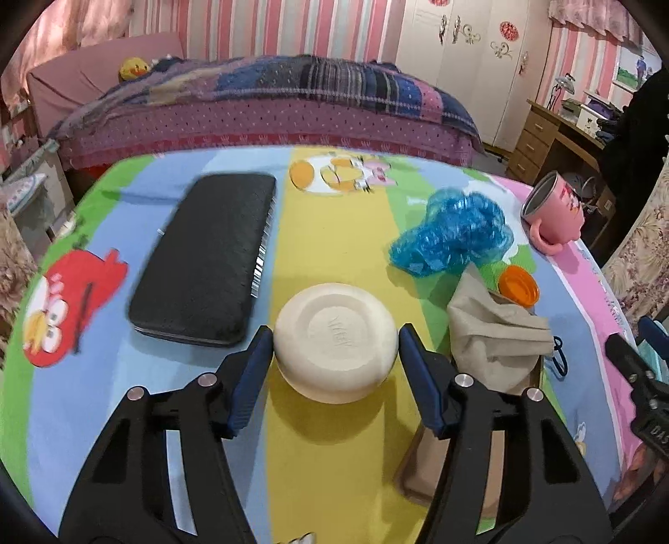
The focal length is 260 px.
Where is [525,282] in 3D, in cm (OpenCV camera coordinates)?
(16.3, 1.4, 17.6)

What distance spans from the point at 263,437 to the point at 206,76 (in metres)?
1.130

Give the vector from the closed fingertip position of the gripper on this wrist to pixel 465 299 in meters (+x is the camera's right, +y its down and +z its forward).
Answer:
(0.074, -0.016, 0.001)

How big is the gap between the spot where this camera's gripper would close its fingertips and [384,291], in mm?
51

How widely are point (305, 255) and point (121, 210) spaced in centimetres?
20.0

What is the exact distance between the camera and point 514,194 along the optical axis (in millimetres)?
295

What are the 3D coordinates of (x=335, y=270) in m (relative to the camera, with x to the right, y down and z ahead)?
(0.001, 0.002, 0.173)

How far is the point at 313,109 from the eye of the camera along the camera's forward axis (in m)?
0.775

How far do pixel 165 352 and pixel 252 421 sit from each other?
6.3cm

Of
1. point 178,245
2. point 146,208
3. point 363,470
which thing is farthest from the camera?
point 146,208

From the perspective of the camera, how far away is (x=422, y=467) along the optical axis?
92mm

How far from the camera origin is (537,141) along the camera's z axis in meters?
1.341

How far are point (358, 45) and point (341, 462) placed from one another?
116.87 inches

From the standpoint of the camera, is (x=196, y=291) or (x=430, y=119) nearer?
(x=196, y=291)

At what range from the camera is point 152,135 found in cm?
75.6

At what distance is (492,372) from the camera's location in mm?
111

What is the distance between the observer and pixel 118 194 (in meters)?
0.204

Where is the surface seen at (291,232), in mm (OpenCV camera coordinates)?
(-32, -25, 191)

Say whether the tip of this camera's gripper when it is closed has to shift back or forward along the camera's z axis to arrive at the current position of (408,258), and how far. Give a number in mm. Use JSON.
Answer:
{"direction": "forward", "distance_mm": 37}

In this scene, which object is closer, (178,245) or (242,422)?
(242,422)

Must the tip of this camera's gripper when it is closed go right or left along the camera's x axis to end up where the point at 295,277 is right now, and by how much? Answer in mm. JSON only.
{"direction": "left", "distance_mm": 25}

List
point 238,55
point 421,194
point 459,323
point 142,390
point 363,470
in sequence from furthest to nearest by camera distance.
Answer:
point 238,55 > point 421,194 > point 459,323 > point 363,470 > point 142,390

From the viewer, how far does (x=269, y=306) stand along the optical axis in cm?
14.8

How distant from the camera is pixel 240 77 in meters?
0.721

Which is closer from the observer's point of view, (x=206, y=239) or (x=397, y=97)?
(x=206, y=239)

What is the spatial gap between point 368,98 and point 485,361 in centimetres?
90.1

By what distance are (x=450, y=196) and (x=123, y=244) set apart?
261mm
